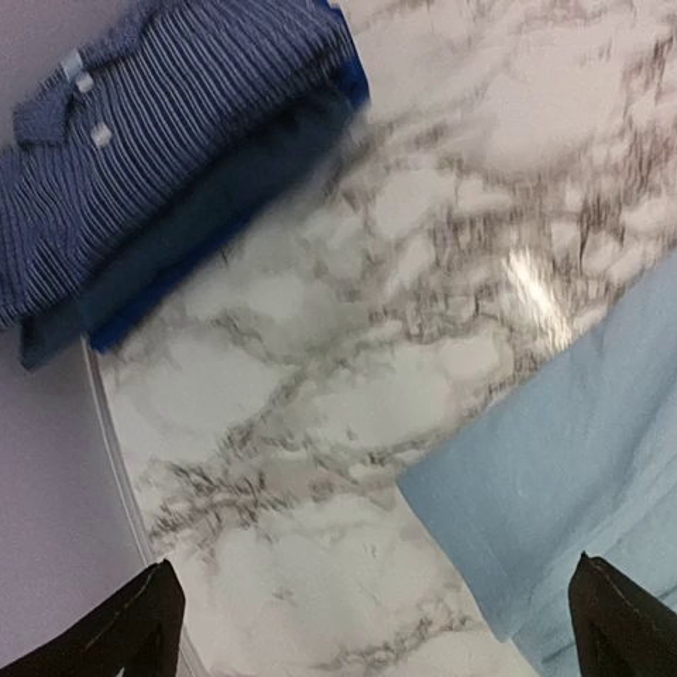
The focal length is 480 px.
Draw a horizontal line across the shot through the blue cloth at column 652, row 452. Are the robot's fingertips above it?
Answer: no
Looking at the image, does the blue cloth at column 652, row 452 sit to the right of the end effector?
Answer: yes
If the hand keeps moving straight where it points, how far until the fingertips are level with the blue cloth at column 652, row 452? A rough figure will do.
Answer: ~10 cm
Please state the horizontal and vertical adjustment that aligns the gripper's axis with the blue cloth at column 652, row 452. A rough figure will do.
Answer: right: 14 cm and down: 5 cm
